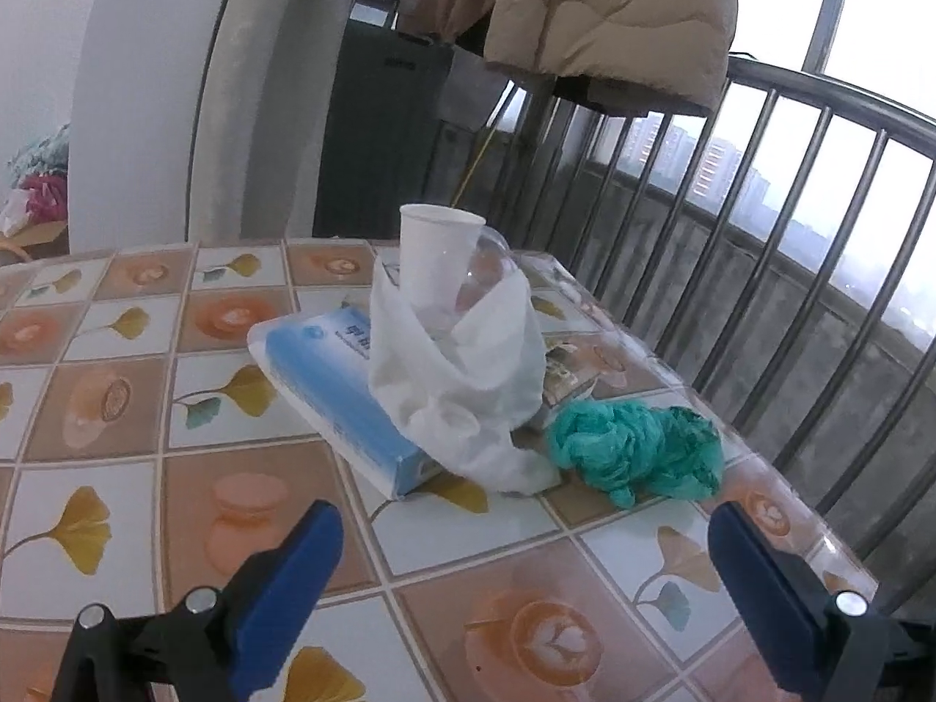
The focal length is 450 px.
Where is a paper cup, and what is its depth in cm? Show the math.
Position in the image: (435, 254)
Edge pixels: (399, 260), (470, 261)
Size in pixels = √((470 - 399)² + (261 - 260)²) = 71 px
Physical size ≈ 6.2 cm
Depth = focal length × physical size / size in pixels = 450 × 6.2 / 71 = 39.3 cm
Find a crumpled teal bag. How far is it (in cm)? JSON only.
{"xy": [630, 452], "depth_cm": 25.2}
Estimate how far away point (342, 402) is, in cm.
23.5
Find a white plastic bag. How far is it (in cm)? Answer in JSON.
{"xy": [462, 389], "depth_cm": 21.4}
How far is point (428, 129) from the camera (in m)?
0.965
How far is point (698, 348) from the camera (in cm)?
117.3
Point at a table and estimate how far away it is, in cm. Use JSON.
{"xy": [154, 477], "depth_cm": 18.3}
